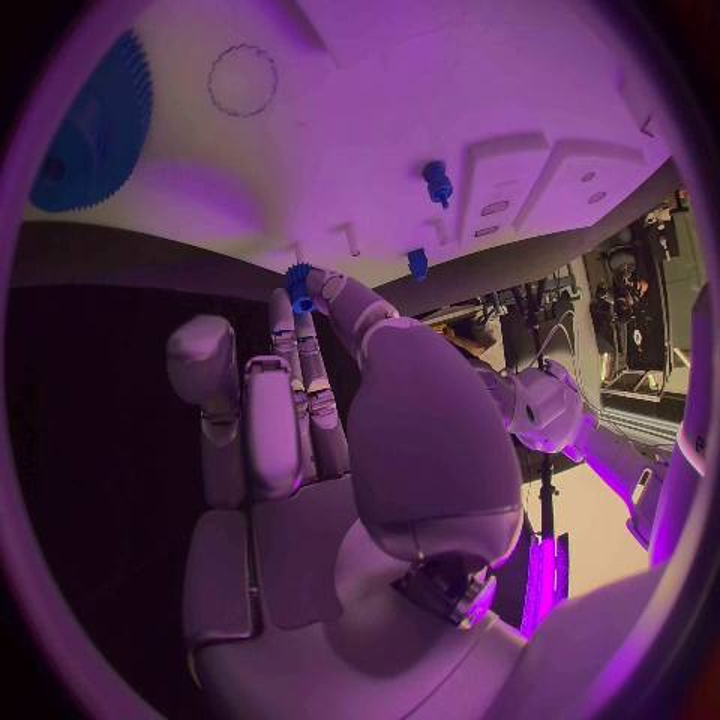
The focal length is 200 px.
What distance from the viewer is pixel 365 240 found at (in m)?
0.159

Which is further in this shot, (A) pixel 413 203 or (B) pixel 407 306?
(B) pixel 407 306

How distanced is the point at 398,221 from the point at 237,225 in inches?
4.48

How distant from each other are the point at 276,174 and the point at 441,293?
0.417 meters

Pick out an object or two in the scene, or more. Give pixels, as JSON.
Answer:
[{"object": "large blue gear", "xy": [90, 126]}]

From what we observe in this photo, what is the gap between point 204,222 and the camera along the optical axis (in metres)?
0.085

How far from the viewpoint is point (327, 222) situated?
0.125m

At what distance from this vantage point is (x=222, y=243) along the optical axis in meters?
0.108

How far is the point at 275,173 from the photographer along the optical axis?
7.6 cm

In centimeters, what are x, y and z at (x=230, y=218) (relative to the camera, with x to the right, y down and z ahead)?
(-7.0, -6.4, 9.1)

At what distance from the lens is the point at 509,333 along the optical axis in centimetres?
109.8

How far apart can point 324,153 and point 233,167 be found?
0.042 metres

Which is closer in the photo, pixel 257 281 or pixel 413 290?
pixel 257 281

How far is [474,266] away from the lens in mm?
275

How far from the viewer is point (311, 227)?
125mm

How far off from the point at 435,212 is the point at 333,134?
10.2cm

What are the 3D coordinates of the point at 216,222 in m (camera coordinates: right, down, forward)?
(-0.079, -0.063, 0.090)
